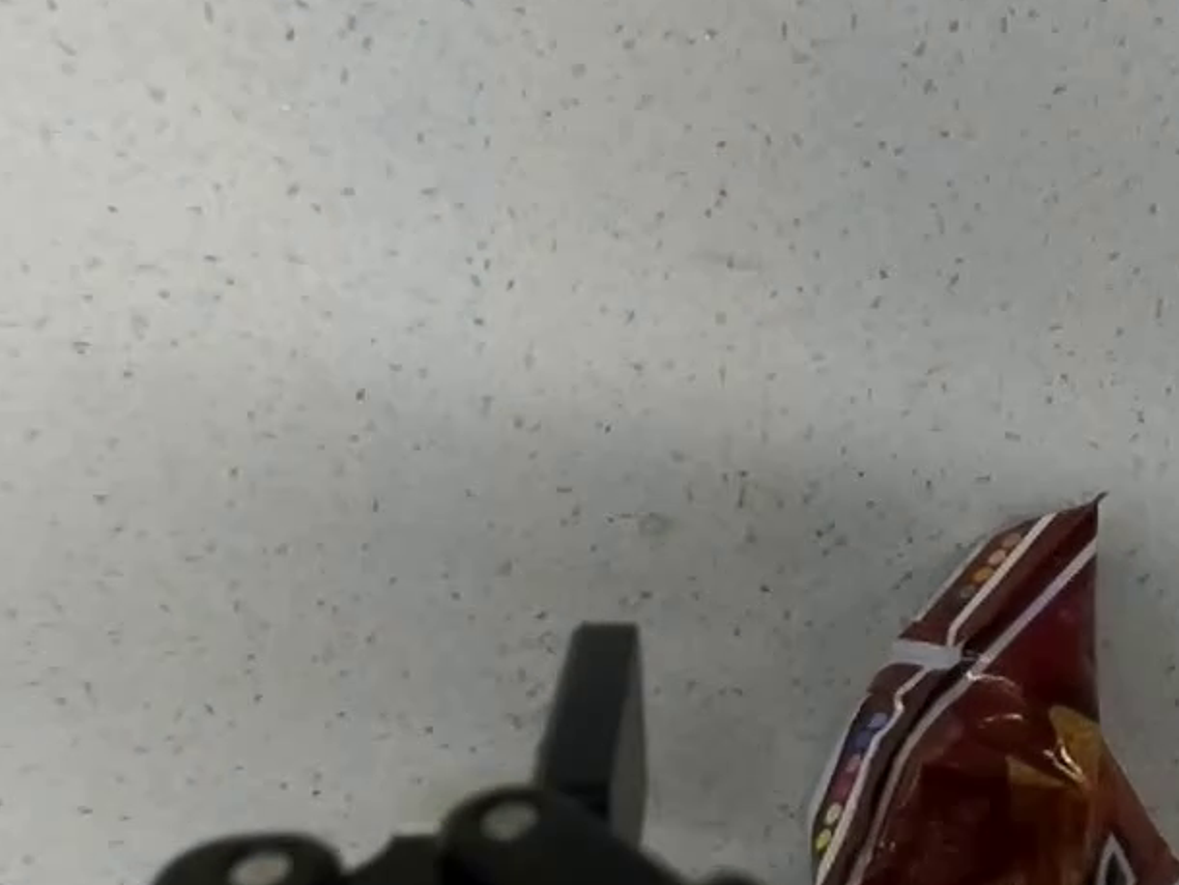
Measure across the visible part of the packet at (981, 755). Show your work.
Actual size ≈ 7.0 cm
Endpoints: (815, 794), (1102, 728)
Apparent size = √((1102 − 815)² + (794 − 728)²) = 294 px
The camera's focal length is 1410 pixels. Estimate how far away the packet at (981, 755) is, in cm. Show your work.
Distance = focal length × actual size ÷ apparent size = 1410 × 7.0 ÷ 294 = 33.6 cm
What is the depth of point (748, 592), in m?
0.380
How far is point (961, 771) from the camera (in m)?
0.322
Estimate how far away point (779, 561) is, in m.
0.379
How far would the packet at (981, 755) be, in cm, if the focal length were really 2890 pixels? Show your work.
Distance = focal length × actual size ÷ apparent size = 2890 × 7.0 ÷ 294 = 68.8 cm
